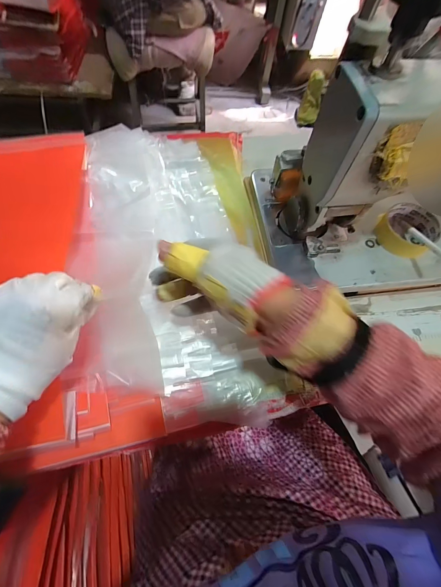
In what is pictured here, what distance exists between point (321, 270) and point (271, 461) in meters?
0.32

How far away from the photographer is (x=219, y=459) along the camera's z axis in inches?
16.49

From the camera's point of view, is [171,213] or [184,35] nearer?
[171,213]

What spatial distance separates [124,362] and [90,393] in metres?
0.05

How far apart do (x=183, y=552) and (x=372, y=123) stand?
1.646ft

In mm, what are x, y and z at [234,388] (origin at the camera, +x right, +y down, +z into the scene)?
(17, 119, 348)

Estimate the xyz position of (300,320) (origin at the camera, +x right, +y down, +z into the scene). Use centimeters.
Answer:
(6.3, 2.2, 22.6)

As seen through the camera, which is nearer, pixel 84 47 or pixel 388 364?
pixel 388 364

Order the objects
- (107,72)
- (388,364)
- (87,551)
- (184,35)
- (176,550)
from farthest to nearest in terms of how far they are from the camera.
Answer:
1. (107,72)
2. (184,35)
3. (87,551)
4. (176,550)
5. (388,364)

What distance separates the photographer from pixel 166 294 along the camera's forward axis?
304 mm

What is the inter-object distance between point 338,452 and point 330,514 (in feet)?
0.39

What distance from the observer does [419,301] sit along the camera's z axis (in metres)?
0.46

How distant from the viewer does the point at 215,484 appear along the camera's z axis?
1.255 ft

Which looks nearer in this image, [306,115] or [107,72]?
[306,115]

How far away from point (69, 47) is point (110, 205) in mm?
1472

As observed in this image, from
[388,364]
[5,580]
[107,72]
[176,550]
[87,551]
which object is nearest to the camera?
[388,364]

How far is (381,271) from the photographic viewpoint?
410 mm

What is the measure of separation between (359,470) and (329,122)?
490 mm

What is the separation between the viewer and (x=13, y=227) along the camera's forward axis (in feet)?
1.26

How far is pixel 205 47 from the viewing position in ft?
3.95

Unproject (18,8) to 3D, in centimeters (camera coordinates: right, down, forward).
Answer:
(-78.8, -110.7, 110.8)

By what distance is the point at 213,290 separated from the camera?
23.2cm

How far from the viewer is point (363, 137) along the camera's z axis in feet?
0.85
